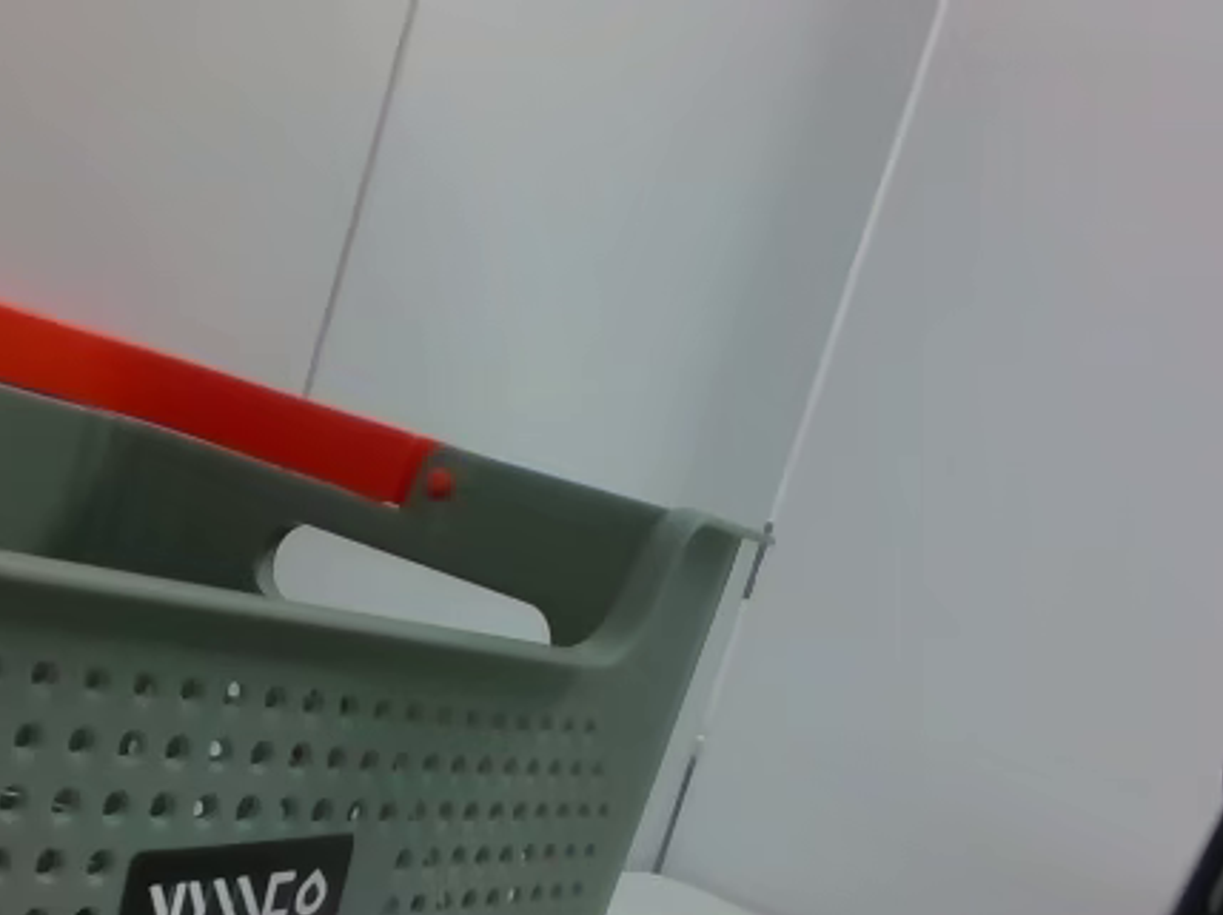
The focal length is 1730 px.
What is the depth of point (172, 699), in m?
0.283
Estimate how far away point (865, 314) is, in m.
0.919
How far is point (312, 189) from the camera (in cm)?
61.4
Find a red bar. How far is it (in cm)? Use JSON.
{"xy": [181, 400], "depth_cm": 56.1}
